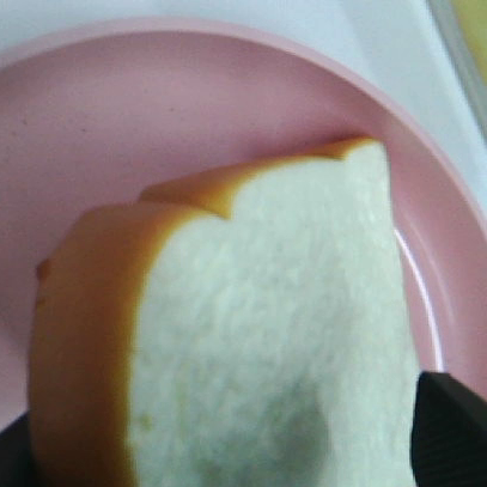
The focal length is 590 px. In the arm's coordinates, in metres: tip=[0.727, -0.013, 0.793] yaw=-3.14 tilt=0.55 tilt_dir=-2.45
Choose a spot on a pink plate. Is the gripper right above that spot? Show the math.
Pink plate: pixel (56, 128)
Going straight down, the gripper lands at: (164, 363)
Error right in the image ≈ -0.032 m
Error up in the image ≈ 0.064 m
Image right, in the arm's axes = (cos(yaw), sin(yaw)) = (cos(-3.14), sin(-3.14)) = (-1.000, -0.002)
Image up, in the arm's axes = (-sin(yaw), cos(yaw)) = (0.002, -1.000)
Move = error right × image right + error up × image up = -0.032 × (-1.000, -0.002) + 0.064 × (0.002, -1.000) = (0.032, -0.064) m
New position = tip + move = (0.727, -0.013) + (0.032, -0.064) = (0.759, -0.077) m
Distance to move = √(0.032² + (-0.064)²) = 0.072 m
Lined up (within 0.02 m)? 0.072 ≥ 0.02, so no
